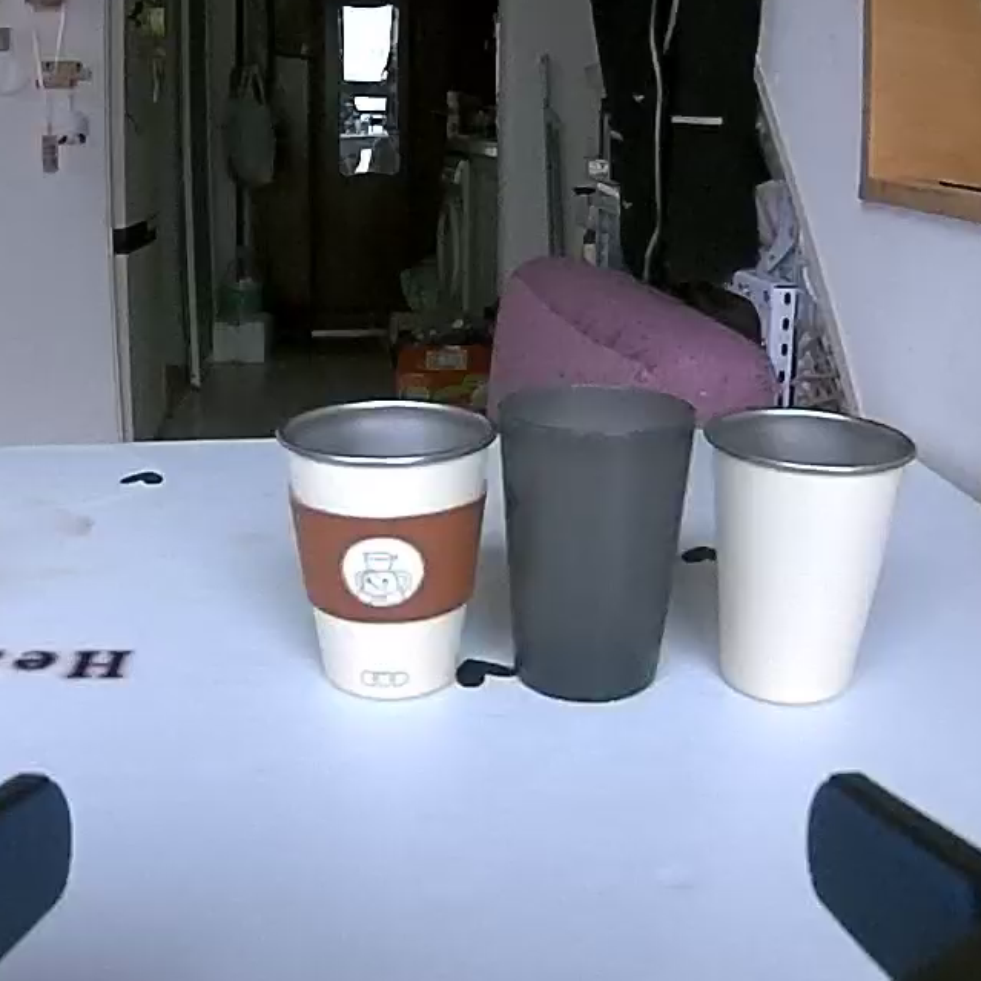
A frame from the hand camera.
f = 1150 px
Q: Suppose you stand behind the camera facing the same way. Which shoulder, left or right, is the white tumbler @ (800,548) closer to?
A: right
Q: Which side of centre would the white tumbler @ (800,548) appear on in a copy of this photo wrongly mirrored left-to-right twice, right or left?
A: right
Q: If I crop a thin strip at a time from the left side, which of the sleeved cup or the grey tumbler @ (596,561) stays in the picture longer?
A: the grey tumbler
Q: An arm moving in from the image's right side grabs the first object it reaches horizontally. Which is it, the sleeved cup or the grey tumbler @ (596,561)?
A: the grey tumbler
